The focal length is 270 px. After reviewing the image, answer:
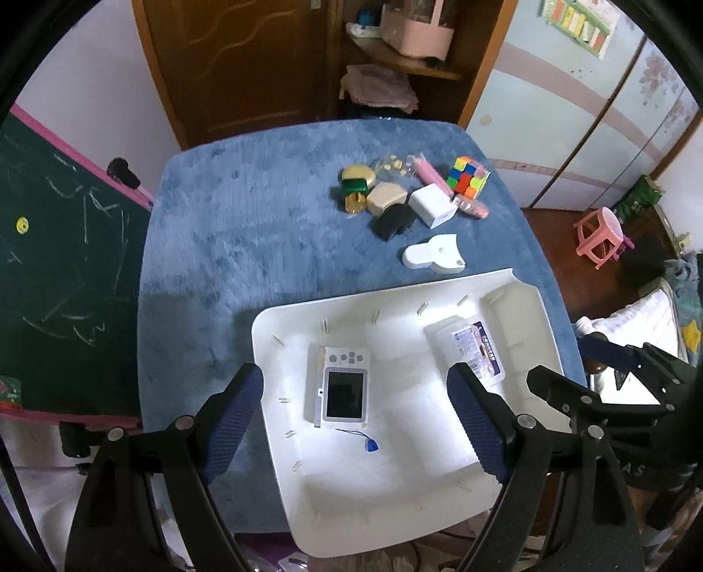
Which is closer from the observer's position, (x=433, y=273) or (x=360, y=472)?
(x=360, y=472)

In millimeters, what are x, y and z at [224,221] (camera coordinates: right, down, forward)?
(-194, -110, 367)

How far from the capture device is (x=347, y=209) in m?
0.376

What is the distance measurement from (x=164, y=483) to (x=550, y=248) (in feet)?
6.058

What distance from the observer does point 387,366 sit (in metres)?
0.309

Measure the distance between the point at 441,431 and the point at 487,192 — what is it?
409mm

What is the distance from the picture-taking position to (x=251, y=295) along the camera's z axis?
1.078 ft

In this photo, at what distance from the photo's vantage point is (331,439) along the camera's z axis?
0.273m

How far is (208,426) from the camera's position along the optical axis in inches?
2.78

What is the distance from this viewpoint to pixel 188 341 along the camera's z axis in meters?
0.299

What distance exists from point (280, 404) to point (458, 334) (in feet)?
0.702

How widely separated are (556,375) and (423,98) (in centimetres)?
115.1

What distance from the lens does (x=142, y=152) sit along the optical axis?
78.3 centimetres

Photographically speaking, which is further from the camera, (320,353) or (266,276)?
(266,276)

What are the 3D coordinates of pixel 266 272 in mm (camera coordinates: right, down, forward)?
(-113, -29, 342)

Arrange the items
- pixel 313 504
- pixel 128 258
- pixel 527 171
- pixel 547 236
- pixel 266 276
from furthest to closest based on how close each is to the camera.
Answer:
pixel 547 236, pixel 527 171, pixel 128 258, pixel 266 276, pixel 313 504

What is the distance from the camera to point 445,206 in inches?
14.63
